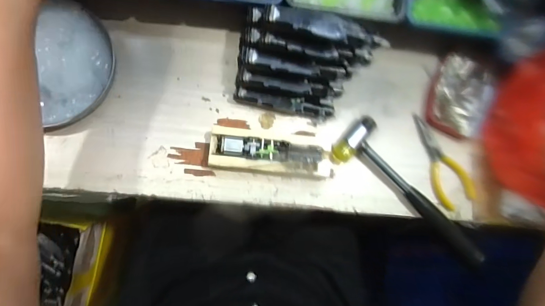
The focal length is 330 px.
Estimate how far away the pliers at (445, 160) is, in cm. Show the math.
Opposite edges: (422, 119), (466, 198)
Physical size across the line of sight ≈ 11.7 cm
Apparent size = sqrt((466 - 422)^2 + (198 - 119)^2) = 90 px
Depth = focal length * physical size / apparent size = 330 * 11.7 / 90 = 42.9 cm
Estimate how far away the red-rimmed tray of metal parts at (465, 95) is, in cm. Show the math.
Opposite edges: (474, 60), (443, 132)
Physical size across the line of sight ≈ 10.4 cm
Apparent size = sqrt((474 - 443)^2 + (132 - 60)^2) = 78 px
Depth = focal length * physical size / apparent size = 330 * 10.4 / 78 = 44.0 cm
